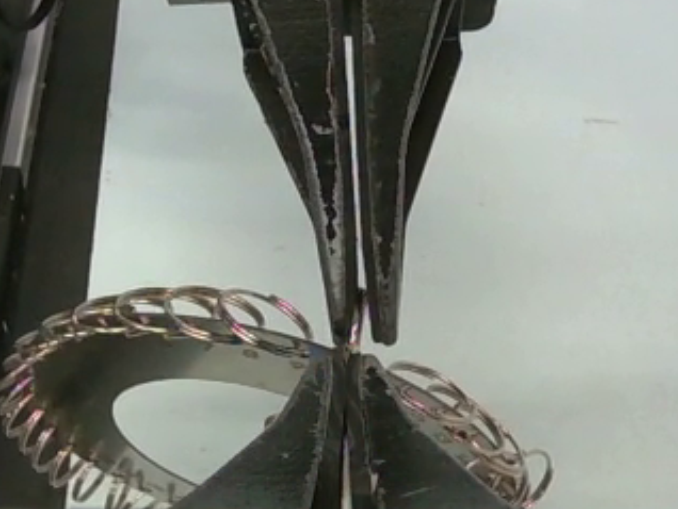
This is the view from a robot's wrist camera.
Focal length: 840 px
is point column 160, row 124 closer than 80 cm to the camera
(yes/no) yes
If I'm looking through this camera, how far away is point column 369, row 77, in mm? 157 mm
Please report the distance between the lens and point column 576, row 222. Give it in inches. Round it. 19 in
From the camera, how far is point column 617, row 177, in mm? 519 mm
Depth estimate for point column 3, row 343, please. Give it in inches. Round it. 15 in
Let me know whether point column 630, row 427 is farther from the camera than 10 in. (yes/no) yes
